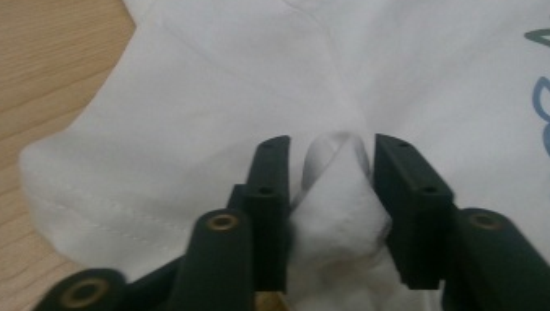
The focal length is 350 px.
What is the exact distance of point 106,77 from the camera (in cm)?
13.6

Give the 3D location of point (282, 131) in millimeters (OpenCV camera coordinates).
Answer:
(3, -8, 111)

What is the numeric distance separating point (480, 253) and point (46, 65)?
153mm

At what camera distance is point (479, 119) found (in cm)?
12.6

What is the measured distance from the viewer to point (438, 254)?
0.07m

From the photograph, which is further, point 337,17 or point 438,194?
point 337,17

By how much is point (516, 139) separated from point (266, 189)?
0.11 meters

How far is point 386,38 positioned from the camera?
14.8cm

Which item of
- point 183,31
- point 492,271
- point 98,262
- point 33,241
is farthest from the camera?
point 183,31

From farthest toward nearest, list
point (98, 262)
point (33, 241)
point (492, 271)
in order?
1. point (33, 241)
2. point (98, 262)
3. point (492, 271)

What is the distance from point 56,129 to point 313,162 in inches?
3.59

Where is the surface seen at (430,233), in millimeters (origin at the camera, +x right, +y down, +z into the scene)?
(33, 16, 73)

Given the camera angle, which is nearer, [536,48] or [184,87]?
[184,87]

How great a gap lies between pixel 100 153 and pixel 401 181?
9.3 cm

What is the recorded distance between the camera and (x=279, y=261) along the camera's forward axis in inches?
2.98

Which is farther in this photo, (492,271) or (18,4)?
(18,4)

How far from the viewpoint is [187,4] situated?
14.9cm

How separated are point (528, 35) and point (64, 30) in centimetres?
20.3

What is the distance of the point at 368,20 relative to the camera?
0.489 feet

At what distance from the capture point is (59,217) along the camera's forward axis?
0.10m

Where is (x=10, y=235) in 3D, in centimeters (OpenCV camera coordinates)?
(-8.0, 2.4, 11.2)

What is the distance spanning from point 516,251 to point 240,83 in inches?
3.60

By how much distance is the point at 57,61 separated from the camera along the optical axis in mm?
138
